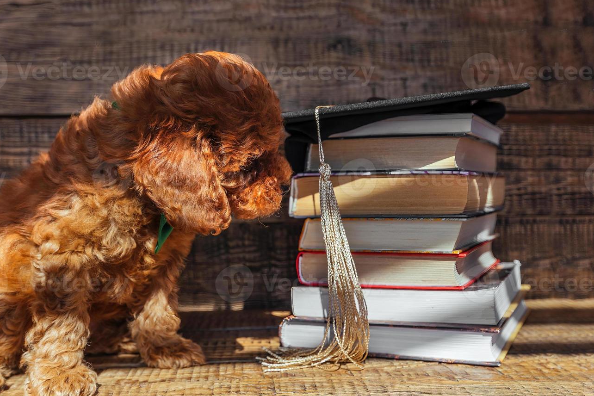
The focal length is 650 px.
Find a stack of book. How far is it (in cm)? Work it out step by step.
Location: (412, 239)
Edges: (384, 120), (443, 359)
Size in the image = sqrt((443 - 384)^2 + (359 - 120)^2) = 246 px
Actual size: about 22.8 cm
Depth = focal length * actual size / size in the image = 650 * 22.8 / 246 = 60.2 cm
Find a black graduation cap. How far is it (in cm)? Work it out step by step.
Location: (386, 111)
Edges: (289, 132), (529, 87)
Size in the image = sqrt((529 - 289)^2 + (132 - 87)^2) = 244 px
Actual size: about 22.7 cm
Depth = focal length * actual size / size in the image = 650 * 22.7 / 244 = 60.5 cm
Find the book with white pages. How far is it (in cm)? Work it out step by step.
Location: (421, 338)
Edges: (279, 334), (513, 338)
Size in the image = sqrt((513 - 279)^2 + (338 - 334)^2) = 234 px
Actual size: about 21.3 cm
Depth = focal length * actual size / size in the image = 650 * 21.3 / 234 = 59.2 cm
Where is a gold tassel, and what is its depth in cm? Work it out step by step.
Location: (339, 295)
Edges: (329, 106), (329, 369)
Size in the image = 369 - 106 = 263 px
Actual size: about 23.7 cm
Depth = focal length * actual size / size in the image = 650 * 23.7 / 263 = 58.6 cm
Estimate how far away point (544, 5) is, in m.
0.794
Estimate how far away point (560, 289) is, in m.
0.804
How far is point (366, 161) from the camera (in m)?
0.618
